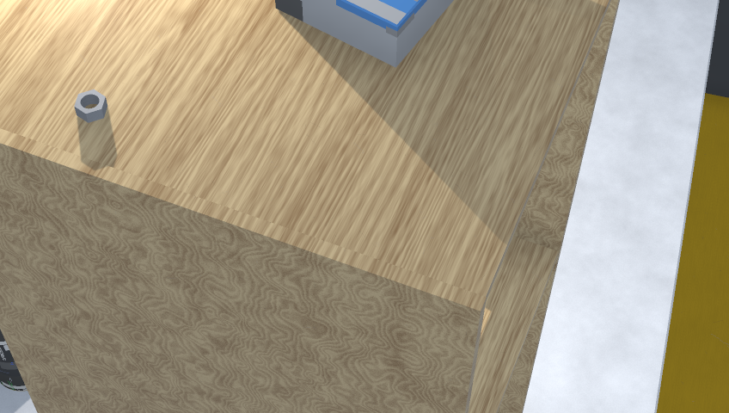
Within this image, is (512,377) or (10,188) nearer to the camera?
(10,188)

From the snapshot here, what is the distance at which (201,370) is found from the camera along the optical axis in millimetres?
688

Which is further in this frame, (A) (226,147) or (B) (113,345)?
(B) (113,345)

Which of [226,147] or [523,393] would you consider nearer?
[226,147]

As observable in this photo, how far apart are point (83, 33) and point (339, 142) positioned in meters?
0.141

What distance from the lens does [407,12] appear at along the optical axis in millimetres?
591

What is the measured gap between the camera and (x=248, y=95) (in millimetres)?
599

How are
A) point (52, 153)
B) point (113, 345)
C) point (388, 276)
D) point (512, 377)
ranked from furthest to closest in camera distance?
1. point (512, 377)
2. point (113, 345)
3. point (52, 153)
4. point (388, 276)

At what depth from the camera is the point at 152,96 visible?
598 millimetres

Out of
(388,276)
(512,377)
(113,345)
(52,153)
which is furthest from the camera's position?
(512,377)

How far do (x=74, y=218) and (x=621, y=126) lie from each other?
0.800 metres

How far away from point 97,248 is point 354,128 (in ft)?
0.465

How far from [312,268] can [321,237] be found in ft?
0.051

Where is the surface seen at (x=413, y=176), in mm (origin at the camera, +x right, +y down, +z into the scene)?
(22, -13, 572)

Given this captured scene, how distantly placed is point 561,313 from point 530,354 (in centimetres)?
18.4

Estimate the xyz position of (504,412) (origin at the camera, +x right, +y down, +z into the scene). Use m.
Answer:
(0.118, 0.174, 1.085)

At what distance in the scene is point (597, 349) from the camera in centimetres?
115.0

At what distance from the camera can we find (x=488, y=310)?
848 millimetres

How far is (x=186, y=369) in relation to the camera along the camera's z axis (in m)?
0.695

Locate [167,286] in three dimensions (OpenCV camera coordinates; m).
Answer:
(-0.096, 0.039, 0.627)

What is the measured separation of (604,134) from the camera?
1293 millimetres

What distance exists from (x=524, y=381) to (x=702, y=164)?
1.466 meters

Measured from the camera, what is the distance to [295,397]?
2.193ft
